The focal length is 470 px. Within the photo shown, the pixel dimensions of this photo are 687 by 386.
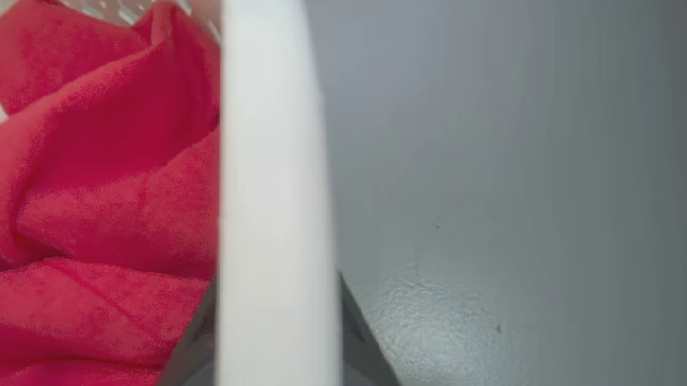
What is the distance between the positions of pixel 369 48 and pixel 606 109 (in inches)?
3.61

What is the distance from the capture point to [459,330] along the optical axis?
6.78 inches

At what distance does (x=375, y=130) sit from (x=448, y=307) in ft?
0.243

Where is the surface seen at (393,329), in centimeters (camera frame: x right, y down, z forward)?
(1.8, 5.0, 17.3)

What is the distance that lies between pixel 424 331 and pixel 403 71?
0.342ft

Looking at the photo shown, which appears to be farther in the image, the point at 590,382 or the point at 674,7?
the point at 674,7

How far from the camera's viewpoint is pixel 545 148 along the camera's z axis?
0.191 m

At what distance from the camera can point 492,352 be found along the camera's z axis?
0.169 metres

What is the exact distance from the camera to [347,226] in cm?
18.4

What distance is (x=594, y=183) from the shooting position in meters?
0.186

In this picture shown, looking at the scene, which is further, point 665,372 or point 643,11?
point 643,11

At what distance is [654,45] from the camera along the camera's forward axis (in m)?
0.200

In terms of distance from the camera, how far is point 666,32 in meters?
0.202

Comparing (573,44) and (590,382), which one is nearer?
(590,382)

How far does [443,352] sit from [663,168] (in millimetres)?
102

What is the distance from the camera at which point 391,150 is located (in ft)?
0.633

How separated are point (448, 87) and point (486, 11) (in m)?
0.037

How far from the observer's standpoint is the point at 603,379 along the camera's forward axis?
16.6cm

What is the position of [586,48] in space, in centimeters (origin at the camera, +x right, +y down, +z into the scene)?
(9.2, -5.5, 20.2)

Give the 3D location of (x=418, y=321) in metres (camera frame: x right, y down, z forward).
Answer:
(0.027, 0.047, 0.174)

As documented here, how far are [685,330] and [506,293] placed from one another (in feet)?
0.187
